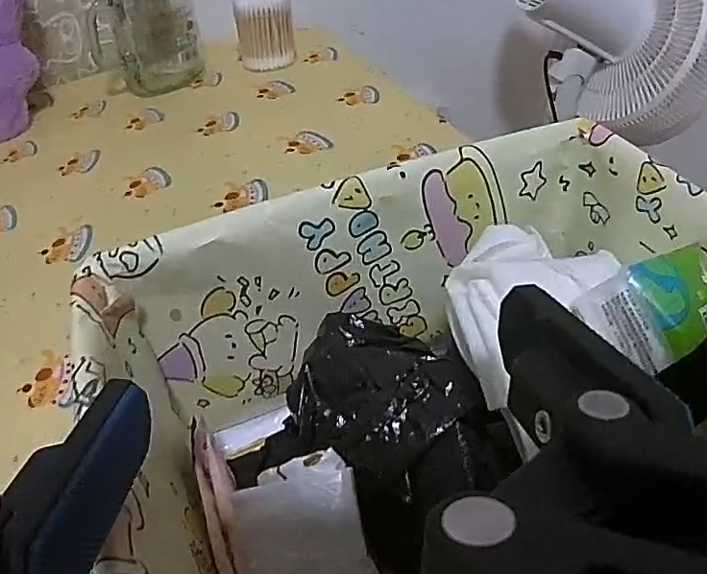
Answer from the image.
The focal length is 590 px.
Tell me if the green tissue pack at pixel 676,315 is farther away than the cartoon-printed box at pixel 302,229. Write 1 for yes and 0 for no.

0

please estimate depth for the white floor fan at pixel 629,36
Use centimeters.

60.2 cm

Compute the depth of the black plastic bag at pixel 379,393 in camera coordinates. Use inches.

6.3 in

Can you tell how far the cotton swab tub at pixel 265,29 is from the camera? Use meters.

0.518 m

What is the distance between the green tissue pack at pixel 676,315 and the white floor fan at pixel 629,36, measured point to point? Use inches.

23.8 in

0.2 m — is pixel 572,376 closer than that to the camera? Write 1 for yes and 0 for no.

1

